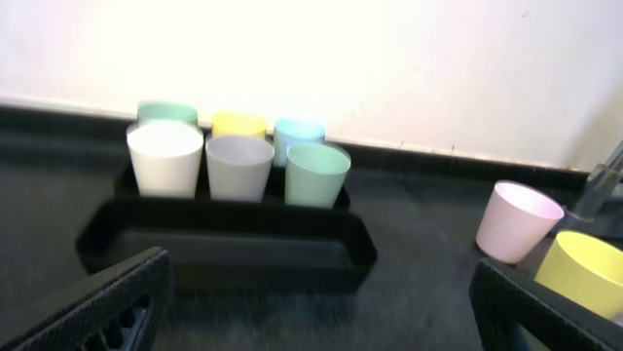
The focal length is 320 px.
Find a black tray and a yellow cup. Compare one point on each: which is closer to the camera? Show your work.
Black tray: at (224, 250), depth ~ 32.8 cm
Yellow cup: at (582, 271), depth ~ 27.7 cm
Compare the depths: 27.7 < 32.8
Closer: yellow cup
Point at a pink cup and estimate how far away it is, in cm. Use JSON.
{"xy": [517, 219], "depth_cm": 35.9}
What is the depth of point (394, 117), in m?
0.513
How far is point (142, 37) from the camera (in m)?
0.412
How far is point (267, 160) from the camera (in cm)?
33.7
